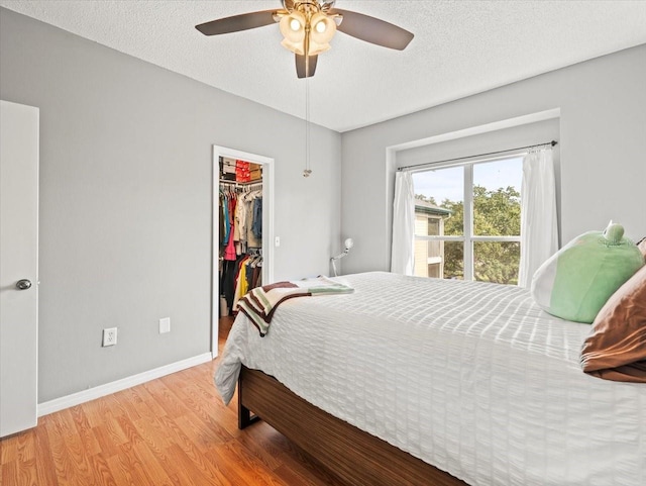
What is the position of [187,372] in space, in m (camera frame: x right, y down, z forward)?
(-1.18, 1.13, 2.78)

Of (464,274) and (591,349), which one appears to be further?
(464,274)

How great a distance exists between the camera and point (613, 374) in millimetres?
797

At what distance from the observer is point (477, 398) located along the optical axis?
3.21ft

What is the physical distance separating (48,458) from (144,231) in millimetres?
1537

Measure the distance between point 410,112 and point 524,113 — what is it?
1195mm

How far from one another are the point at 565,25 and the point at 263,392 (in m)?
3.07

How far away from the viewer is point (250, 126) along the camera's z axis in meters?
3.41

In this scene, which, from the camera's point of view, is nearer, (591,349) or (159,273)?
(591,349)

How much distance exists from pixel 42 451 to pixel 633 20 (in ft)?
14.7

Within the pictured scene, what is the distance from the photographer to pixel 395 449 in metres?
1.19

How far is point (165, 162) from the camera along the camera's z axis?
273 cm

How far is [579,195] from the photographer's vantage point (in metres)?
2.68

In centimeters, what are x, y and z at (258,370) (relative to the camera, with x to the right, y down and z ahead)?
(-36, 71, 178)

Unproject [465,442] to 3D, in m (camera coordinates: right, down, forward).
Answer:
(0.44, 0.62, 0.99)

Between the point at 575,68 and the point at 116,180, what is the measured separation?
3.85 metres

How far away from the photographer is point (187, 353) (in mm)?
2900

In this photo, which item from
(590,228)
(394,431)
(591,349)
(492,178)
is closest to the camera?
(591,349)

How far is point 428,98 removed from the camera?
3322mm

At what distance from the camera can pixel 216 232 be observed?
3.11 m

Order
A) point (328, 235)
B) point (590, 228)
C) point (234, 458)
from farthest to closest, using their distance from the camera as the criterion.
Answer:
1. point (328, 235)
2. point (590, 228)
3. point (234, 458)

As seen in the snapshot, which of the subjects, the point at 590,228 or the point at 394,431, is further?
the point at 590,228

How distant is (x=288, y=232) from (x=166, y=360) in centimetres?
180
